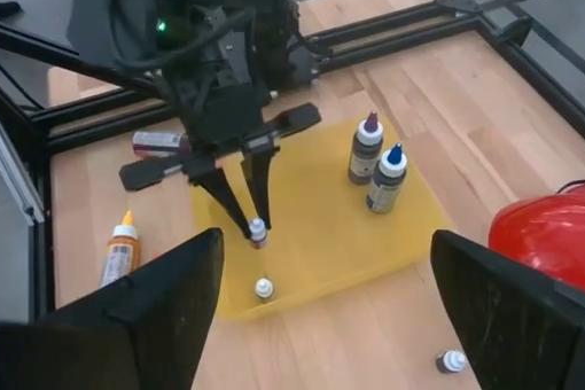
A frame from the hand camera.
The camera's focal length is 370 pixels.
Which should a helper touch first if told to work through the objects from left to right in this photo, the white cap at [265, 287] or the small bottle at [369, 133]?
the white cap
Which side of the white cap at [265, 287] needs a block so the small bottle at [369, 133] can't slide sideways into it, left or right, from the camera's view?
right
